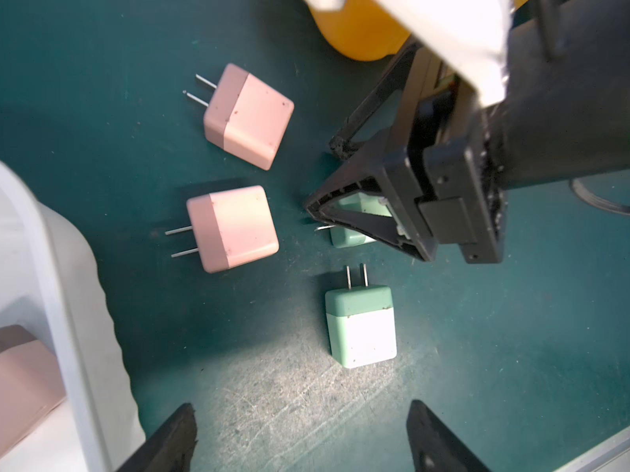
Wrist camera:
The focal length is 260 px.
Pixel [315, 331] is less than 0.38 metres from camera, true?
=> yes
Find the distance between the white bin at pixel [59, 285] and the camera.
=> 0.089 metres
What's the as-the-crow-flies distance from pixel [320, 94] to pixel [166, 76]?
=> 0.104 metres
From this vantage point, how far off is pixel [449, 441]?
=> 0.070 metres
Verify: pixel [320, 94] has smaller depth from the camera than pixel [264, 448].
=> no
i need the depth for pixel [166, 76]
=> 0.170 metres
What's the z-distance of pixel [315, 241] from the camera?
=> 0.189 metres
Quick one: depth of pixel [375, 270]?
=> 0.200 metres
